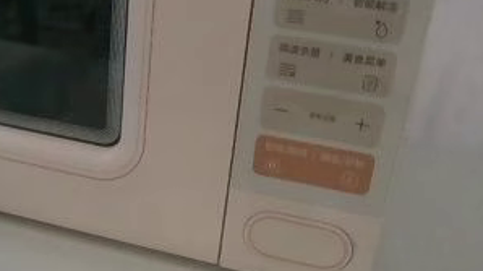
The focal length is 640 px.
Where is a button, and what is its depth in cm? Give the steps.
Position in the image: (286, 237)
Opposite edges: (245, 231), (351, 251)
Size in pixels = √((351 − 245)² + (251 − 231)²) = 108 px
Actual size ≈ 5.6 cm
Distance = focal length × actual size / size in pixels = 640 × 5.6 / 108 = 33.2 cm
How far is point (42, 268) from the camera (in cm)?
36.7
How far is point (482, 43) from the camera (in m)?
0.608
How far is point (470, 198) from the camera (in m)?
0.480
